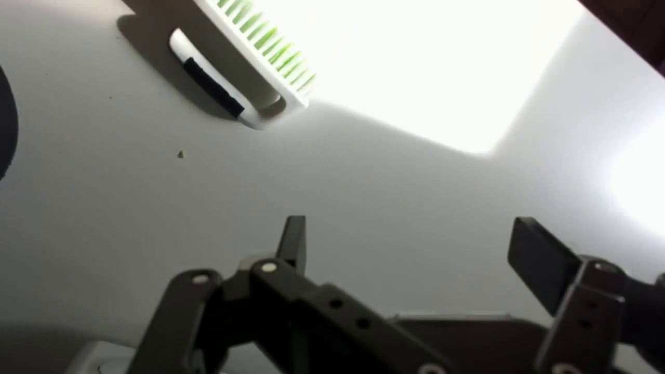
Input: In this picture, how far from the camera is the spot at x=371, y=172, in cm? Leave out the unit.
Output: 31.2
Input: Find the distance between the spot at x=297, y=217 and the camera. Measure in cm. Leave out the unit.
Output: 15.4
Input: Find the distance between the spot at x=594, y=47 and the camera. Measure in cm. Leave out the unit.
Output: 31.8
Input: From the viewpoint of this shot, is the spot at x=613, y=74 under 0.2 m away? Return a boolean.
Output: false
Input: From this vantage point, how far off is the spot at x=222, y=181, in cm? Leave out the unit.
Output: 29.3
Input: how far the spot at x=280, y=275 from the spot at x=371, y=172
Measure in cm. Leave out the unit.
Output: 21.0
